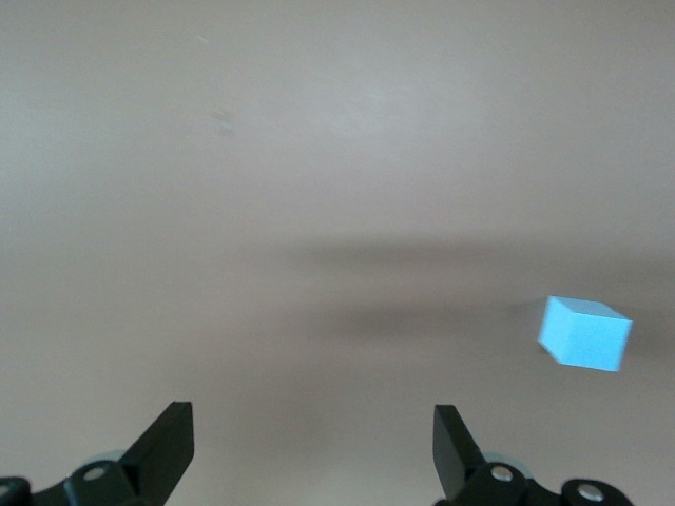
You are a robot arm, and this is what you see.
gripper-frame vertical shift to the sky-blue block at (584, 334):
Down: 4.3 centimeters.
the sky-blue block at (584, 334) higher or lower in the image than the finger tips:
Higher.
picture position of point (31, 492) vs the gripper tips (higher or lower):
Lower.
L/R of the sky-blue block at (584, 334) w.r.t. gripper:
Right.
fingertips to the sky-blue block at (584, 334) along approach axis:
26.4 centimeters.
